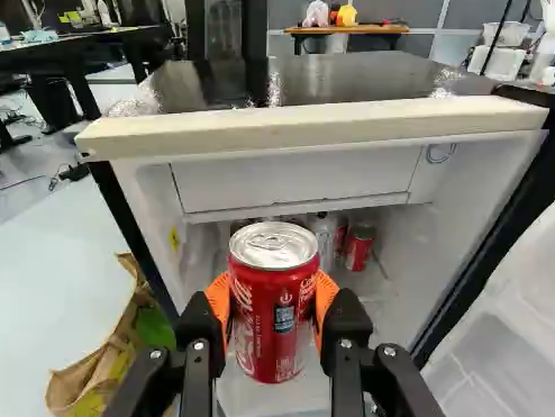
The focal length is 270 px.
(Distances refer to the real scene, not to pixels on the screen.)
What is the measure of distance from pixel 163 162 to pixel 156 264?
137 mm

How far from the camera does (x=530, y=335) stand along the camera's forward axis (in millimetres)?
263

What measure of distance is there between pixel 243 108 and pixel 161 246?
7.02 inches

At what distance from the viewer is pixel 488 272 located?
1.178 feet

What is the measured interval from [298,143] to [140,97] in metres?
0.21

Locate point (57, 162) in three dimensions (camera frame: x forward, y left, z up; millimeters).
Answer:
(2104, 1724, 358)

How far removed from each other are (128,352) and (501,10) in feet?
11.92

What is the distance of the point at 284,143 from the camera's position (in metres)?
0.25

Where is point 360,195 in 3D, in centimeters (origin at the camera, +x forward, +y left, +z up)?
(40.4, -12.2, 1.8)

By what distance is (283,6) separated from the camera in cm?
292.3

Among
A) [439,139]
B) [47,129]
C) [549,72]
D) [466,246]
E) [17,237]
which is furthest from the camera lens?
[47,129]

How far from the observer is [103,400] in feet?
1.91

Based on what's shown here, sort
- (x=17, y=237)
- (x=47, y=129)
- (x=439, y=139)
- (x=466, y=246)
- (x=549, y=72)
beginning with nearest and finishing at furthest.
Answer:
(x=439, y=139) < (x=466, y=246) < (x=17, y=237) < (x=549, y=72) < (x=47, y=129)

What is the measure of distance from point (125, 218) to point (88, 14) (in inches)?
94.19

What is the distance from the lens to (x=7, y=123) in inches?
110.13

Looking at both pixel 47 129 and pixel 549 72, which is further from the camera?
pixel 47 129

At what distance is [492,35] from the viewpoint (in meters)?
2.21

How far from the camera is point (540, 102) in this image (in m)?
0.27

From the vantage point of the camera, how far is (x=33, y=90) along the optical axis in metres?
2.65

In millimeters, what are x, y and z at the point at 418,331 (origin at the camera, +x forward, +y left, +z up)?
(494, -269, -234)

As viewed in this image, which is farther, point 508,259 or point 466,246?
point 466,246

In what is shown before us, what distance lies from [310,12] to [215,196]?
115.66 inches

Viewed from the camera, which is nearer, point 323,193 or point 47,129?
point 323,193
